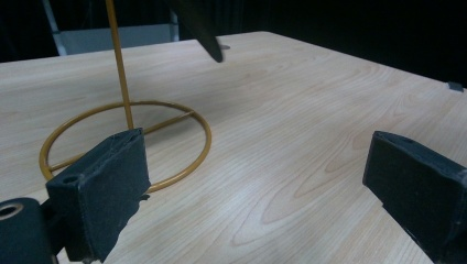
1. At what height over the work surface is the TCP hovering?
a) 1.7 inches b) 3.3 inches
b
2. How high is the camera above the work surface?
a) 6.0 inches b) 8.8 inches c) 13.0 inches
a
